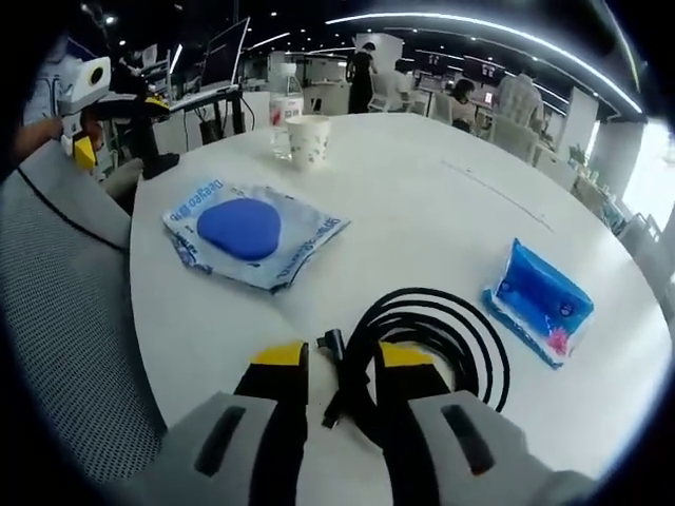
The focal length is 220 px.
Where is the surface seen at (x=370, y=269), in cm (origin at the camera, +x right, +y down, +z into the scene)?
(2.7, 1.8, 19.9)

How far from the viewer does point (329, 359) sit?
0.449ft

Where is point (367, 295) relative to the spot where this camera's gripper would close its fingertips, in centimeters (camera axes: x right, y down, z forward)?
(1.0, -1.7, 5.0)

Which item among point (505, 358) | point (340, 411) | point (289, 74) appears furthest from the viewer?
point (289, 74)

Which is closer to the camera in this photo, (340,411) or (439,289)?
(340,411)

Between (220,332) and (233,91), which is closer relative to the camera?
(220,332)

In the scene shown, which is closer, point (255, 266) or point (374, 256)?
point (255, 266)

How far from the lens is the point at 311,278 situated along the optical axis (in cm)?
18.7

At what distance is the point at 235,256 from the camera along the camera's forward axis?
0.634 feet

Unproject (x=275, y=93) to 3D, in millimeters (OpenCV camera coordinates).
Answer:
(-109, -259, 293)

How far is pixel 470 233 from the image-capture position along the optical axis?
25.0cm

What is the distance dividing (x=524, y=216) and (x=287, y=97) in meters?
0.464

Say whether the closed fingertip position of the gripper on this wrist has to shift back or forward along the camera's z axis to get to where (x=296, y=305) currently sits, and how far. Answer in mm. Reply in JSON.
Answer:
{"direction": "forward", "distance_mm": 40}

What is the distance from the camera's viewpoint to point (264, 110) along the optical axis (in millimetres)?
1645

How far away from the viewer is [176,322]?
14.1cm

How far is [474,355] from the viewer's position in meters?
0.137

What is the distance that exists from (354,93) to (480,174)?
11.061 feet

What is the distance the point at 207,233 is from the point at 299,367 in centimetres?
18.7

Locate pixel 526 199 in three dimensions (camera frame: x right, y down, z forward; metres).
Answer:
(0.415, -0.110, 0.361)

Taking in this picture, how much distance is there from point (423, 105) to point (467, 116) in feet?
4.344

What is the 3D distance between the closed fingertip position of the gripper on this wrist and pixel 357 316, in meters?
0.035

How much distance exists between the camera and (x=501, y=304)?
167 mm

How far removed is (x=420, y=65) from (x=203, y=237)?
3886 millimetres

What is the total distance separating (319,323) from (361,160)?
0.315m

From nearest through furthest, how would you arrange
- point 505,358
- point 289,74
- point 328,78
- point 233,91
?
1. point 505,358
2. point 289,74
3. point 233,91
4. point 328,78

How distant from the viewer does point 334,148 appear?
1.394 feet

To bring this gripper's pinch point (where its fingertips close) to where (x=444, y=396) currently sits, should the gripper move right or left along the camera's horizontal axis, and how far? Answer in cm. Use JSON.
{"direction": "right", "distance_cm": 2.4}
